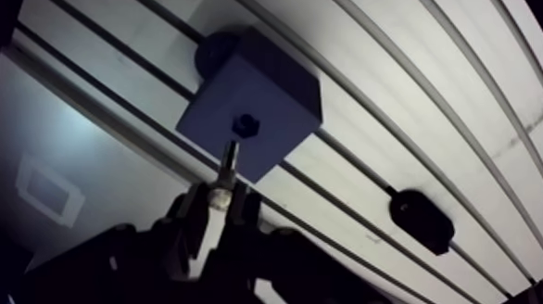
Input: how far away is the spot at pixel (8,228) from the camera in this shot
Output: The spot at pixel (8,228) appears at a camera distance of 44.7 cm.
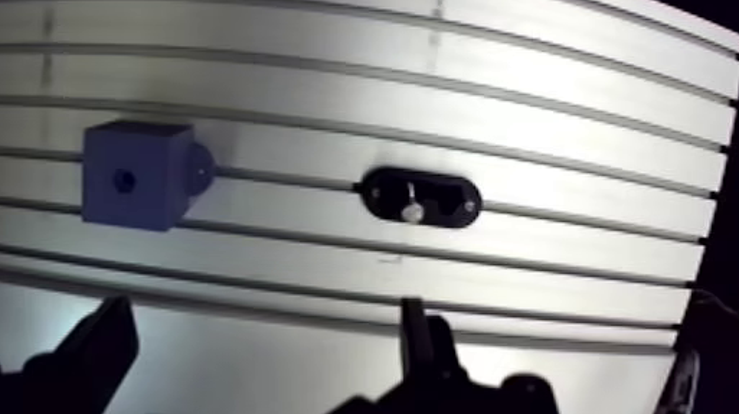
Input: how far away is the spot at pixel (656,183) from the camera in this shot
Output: The spot at pixel (656,183) appears at a camera distance of 49.8 cm.
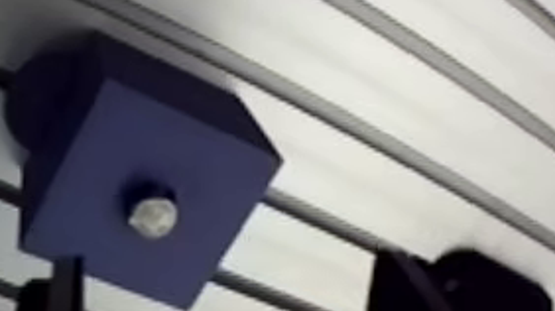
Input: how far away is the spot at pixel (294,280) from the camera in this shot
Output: The spot at pixel (294,280) appears at a camera distance of 39.6 cm.
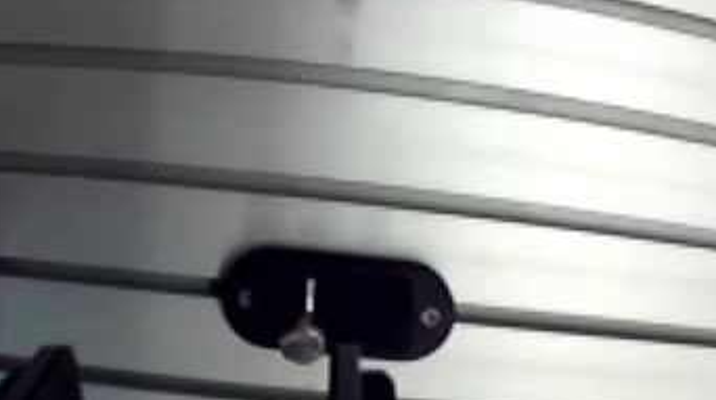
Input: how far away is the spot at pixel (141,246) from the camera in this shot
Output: The spot at pixel (141,246) appears at a camera distance of 35.5 cm.
